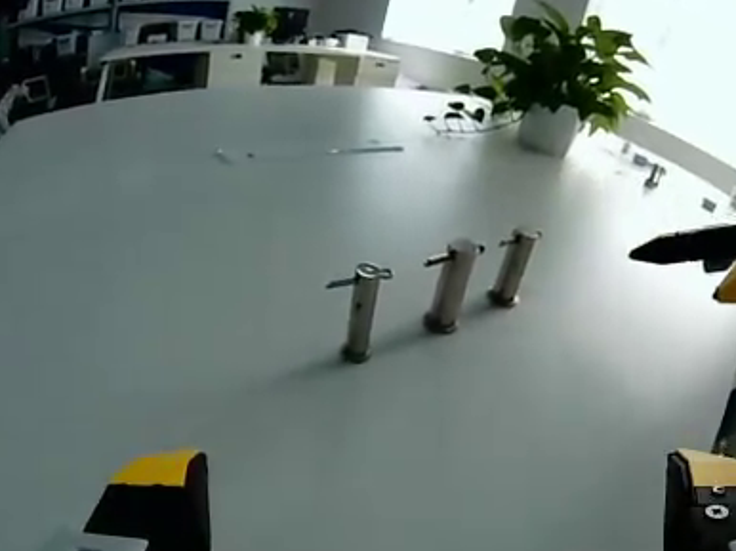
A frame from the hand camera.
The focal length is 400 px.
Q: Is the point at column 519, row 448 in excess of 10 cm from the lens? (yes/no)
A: yes
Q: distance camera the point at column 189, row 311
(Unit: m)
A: 0.26 m
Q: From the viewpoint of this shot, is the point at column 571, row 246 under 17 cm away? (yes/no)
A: no
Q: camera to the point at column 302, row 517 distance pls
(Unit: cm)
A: 16 cm
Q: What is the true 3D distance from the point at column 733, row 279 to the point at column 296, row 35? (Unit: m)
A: 3.96 m
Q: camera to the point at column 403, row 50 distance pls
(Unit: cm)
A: 366 cm
